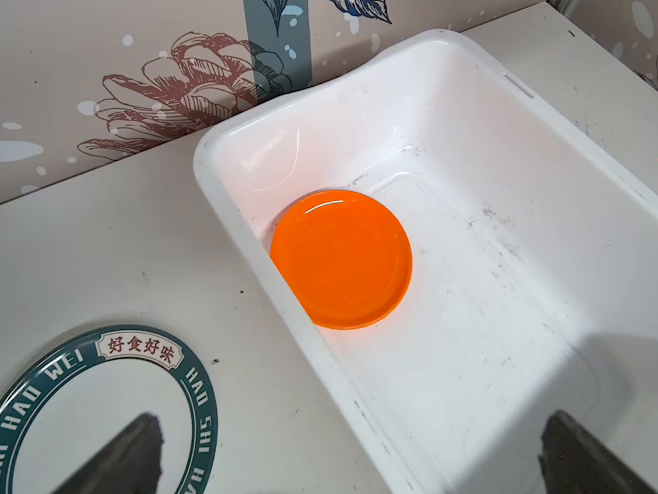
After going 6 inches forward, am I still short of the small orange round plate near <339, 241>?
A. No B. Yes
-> B.
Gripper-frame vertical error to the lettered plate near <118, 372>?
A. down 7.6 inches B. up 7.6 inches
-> A.
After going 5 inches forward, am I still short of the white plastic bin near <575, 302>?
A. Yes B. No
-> A.
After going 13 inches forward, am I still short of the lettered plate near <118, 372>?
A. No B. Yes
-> A.
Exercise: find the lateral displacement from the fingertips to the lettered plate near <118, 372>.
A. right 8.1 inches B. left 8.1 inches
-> B.
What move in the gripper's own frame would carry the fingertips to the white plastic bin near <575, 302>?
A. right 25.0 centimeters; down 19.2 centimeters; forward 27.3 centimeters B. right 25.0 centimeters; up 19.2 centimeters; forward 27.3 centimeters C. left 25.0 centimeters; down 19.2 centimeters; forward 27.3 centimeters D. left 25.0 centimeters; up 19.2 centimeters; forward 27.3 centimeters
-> A.
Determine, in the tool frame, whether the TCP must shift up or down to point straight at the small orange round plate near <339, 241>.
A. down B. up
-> A.
